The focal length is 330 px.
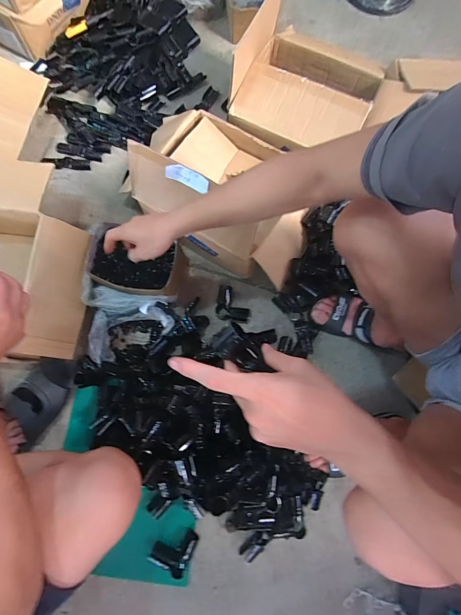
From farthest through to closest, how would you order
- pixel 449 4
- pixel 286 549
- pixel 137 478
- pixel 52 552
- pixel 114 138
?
pixel 449 4 > pixel 114 138 > pixel 286 549 > pixel 137 478 > pixel 52 552

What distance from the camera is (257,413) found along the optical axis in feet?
0.971

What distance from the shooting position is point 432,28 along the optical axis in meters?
1.067

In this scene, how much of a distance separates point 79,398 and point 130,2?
1129 millimetres

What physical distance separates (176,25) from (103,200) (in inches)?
22.56

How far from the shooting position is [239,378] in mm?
298

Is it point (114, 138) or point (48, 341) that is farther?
point (114, 138)

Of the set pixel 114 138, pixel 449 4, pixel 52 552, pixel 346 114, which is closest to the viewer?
pixel 52 552

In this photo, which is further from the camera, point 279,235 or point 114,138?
point 114,138

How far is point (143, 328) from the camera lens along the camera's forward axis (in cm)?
79.7

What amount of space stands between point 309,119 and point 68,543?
900 millimetres

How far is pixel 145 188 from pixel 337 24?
2.945 feet

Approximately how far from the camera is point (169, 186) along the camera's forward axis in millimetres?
660

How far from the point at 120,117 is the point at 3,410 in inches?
30.69

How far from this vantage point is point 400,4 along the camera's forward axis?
1.057 meters

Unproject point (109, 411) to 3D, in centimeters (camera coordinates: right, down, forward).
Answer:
(-26.2, 22.5, 70.4)

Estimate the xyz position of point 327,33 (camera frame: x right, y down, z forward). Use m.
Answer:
(0.304, -0.854, 1.015)

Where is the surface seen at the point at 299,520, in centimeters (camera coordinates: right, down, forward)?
(14.7, 45.2, 68.9)

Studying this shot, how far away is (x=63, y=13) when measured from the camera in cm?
92.1

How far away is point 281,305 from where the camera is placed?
81.3cm

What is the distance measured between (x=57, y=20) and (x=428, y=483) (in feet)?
4.361

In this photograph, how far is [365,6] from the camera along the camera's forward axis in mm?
1079

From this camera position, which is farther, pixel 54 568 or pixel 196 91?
pixel 196 91
